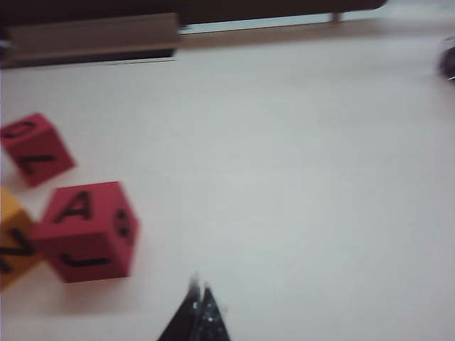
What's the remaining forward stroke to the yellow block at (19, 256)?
11.0 centimeters.
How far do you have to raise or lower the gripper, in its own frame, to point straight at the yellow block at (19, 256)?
Down by 10.3 centimeters.
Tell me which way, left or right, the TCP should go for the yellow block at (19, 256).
Left.
